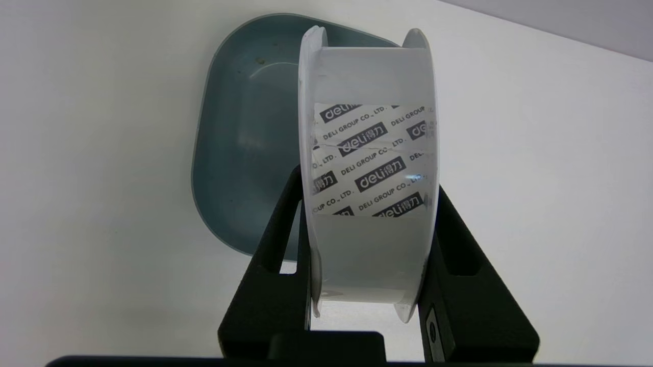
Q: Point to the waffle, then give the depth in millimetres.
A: no waffle visible
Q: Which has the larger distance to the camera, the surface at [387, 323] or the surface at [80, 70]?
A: surface at [387, 323]
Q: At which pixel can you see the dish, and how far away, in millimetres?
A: [240, 153], 198 mm
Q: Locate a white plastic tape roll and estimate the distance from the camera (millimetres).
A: [370, 153], 80 mm
